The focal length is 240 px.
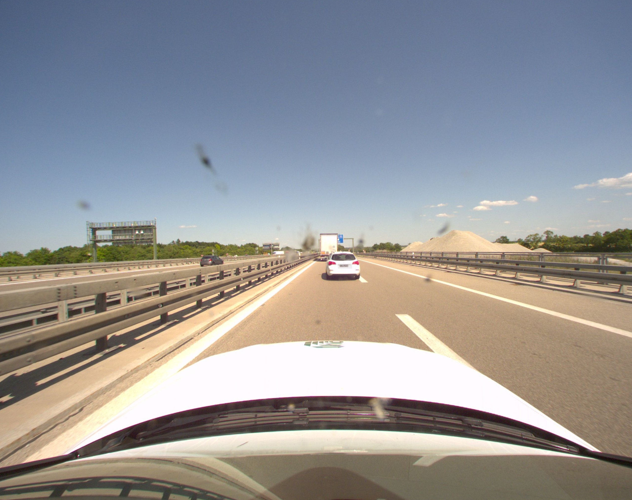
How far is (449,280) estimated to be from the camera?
11.6m

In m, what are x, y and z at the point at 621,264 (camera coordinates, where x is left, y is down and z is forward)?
(-10.38, 0.47, 7.95)

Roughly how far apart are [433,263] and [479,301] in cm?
1464

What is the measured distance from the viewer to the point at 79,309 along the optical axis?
5209 millimetres

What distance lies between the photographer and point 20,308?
256cm

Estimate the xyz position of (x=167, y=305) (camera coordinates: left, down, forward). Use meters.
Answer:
(2.70, 1.01, 4.44)

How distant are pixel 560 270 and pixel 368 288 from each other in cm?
706

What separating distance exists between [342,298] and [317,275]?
7.35 m

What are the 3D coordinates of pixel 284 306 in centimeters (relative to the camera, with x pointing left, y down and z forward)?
(88, 156, 673)

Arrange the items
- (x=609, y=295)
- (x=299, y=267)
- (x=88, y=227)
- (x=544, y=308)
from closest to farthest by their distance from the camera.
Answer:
1. (x=544, y=308)
2. (x=609, y=295)
3. (x=299, y=267)
4. (x=88, y=227)

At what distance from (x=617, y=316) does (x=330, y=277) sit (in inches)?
358

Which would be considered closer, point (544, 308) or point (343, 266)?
point (544, 308)

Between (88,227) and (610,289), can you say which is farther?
(88,227)

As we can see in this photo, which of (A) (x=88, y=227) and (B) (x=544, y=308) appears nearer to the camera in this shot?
(B) (x=544, y=308)

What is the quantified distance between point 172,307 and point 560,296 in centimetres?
1063

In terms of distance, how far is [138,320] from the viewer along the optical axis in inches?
147

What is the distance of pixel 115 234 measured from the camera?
58205 millimetres

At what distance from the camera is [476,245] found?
234 ft

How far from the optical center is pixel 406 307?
6200mm

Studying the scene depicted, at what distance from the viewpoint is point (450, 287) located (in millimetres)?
9427

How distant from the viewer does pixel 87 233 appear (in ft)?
185

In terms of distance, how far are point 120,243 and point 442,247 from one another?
89.4 m

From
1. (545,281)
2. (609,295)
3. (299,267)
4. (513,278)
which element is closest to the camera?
(609,295)
